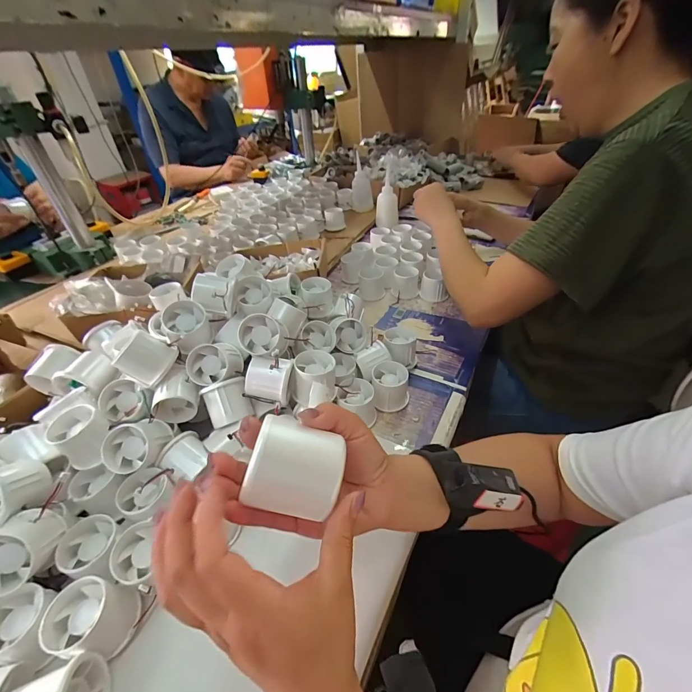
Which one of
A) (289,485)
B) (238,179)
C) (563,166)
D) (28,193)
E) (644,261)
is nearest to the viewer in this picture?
(289,485)

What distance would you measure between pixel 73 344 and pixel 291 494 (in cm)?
67.0

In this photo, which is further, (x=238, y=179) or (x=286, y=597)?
(x=238, y=179)

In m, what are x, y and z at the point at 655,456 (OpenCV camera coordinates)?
(0.223, 0.079, 0.250)

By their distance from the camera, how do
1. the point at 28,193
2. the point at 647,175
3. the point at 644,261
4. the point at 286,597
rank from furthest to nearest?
the point at 28,193, the point at 644,261, the point at 647,175, the point at 286,597

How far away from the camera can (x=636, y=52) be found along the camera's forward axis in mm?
483

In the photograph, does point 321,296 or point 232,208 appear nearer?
point 321,296

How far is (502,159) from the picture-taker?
4.433 feet

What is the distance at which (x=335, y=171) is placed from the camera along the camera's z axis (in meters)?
1.323

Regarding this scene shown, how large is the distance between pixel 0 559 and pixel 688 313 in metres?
0.880

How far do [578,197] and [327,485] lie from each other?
1.608ft

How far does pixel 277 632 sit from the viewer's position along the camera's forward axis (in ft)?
0.607

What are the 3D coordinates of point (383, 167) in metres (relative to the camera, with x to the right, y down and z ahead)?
(0.121, -0.578, 1.127)

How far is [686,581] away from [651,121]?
513 mm

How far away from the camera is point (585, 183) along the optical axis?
1.494 ft

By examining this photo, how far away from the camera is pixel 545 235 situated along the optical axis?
47.7 centimetres

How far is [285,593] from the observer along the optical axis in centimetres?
19.4

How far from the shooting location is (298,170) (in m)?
1.404

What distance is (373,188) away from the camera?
1101mm

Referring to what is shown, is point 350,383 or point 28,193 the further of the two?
point 28,193

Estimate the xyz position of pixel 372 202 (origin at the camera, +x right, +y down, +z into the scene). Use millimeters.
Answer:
(85, -456, 1108)

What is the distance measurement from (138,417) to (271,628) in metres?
0.317

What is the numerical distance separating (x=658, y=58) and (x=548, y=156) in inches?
25.29
